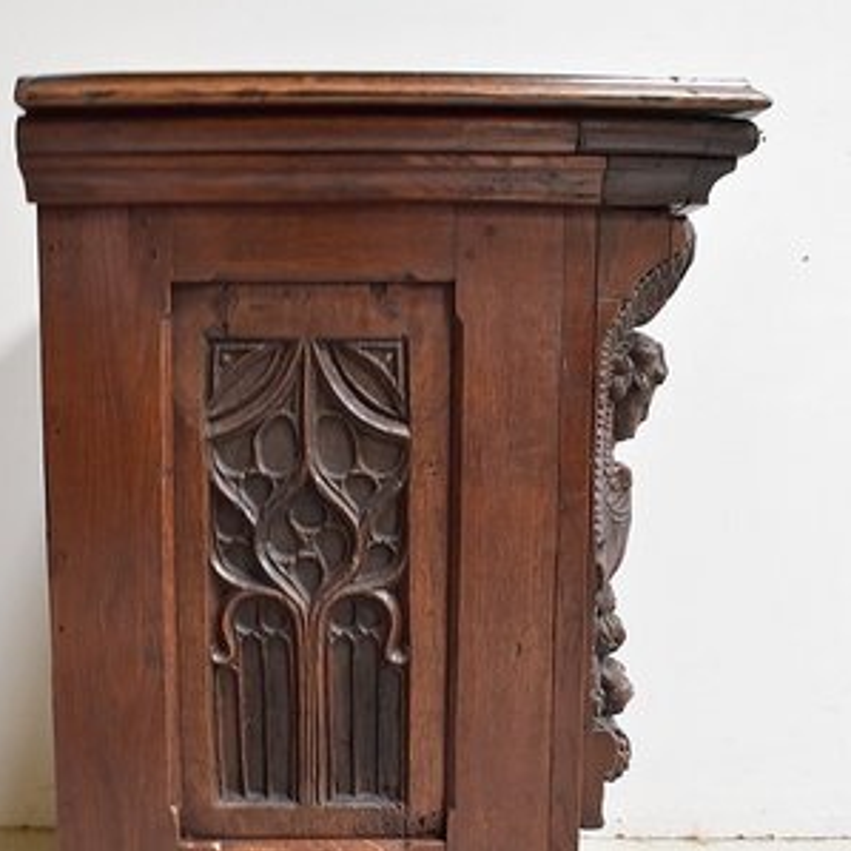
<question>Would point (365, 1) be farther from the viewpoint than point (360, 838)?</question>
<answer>yes</answer>
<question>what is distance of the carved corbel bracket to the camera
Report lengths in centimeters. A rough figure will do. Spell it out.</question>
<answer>one hundred ninety-seven centimetres</answer>
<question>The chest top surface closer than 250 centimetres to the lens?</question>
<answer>yes</answer>
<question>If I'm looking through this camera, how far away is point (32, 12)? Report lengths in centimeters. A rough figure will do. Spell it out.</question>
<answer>two hundred fifty-three centimetres</answer>
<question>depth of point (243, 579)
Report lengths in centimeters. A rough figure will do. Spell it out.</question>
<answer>one hundred eighty-eight centimetres</answer>
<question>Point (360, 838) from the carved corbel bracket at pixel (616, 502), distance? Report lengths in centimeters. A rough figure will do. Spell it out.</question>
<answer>thirty-six centimetres</answer>
